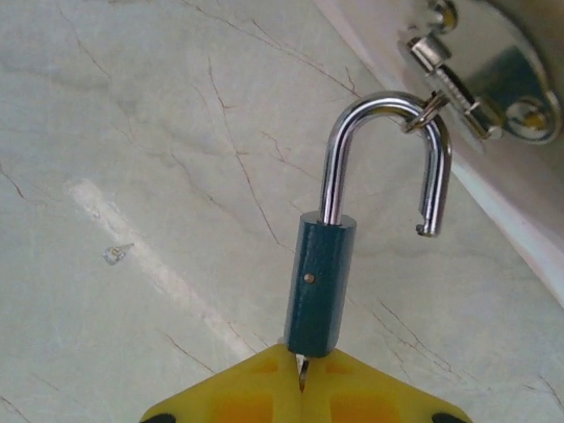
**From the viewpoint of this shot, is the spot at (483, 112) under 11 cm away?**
Yes.

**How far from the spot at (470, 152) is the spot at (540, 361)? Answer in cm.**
That's roughly 6.8 cm.

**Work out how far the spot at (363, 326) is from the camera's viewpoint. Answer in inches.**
I'd estimate 5.0 in.

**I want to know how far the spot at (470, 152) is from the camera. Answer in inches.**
Approximately 4.4 in.

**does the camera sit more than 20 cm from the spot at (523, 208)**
No.

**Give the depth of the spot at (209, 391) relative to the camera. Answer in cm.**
Around 7.2 cm.

